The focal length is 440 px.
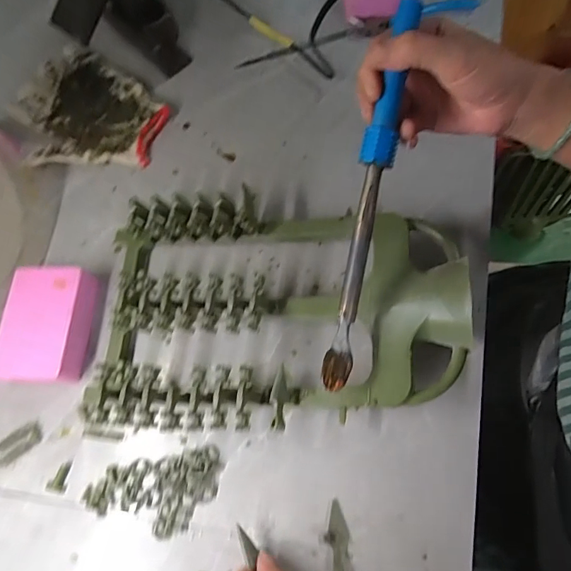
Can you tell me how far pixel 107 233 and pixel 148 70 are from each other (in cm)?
24.2

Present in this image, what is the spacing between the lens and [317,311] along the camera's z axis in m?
0.395

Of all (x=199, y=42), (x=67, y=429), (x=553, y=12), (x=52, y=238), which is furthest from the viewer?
(x=553, y=12)

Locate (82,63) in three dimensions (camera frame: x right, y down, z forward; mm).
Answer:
(-247, -275, 605)

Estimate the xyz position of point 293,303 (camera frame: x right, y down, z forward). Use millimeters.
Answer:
(9, 17, 399)

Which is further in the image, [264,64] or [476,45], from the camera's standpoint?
[264,64]

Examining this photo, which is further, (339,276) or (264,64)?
(264,64)

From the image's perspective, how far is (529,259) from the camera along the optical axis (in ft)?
3.942

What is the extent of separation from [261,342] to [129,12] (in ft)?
1.383

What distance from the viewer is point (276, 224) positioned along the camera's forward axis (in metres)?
0.437

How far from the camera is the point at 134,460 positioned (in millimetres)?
410

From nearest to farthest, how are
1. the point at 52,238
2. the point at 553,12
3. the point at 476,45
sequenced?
the point at 476,45
the point at 52,238
the point at 553,12

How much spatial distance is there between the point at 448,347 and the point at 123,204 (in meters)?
0.383

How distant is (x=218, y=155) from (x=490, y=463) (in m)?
0.466

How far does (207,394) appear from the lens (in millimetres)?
389

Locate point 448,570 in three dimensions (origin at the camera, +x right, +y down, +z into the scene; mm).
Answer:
(132, 231, 329)

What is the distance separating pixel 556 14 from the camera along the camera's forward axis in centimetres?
76.0

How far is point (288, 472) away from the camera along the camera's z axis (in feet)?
1.247

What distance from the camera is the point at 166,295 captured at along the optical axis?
1.375ft

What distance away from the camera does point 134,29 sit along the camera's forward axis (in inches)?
22.81

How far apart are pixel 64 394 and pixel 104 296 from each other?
100 mm

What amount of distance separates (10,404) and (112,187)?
24.5 centimetres

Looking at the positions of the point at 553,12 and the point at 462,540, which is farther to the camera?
the point at 553,12
